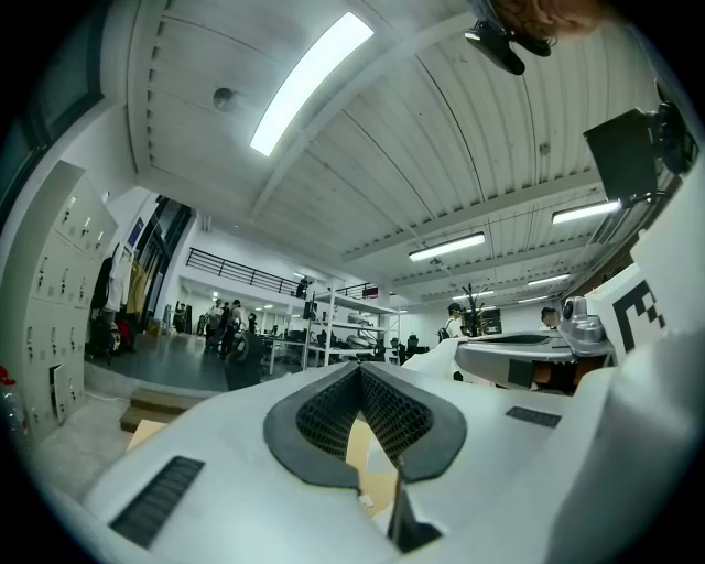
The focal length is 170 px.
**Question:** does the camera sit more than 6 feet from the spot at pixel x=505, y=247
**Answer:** yes

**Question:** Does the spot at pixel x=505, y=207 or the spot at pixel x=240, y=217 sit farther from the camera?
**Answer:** the spot at pixel x=240, y=217

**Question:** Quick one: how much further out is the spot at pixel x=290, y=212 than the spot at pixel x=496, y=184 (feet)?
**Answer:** 2.6 feet

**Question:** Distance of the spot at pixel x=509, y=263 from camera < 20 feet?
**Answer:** yes

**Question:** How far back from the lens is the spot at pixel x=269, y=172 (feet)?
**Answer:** 5.1 feet

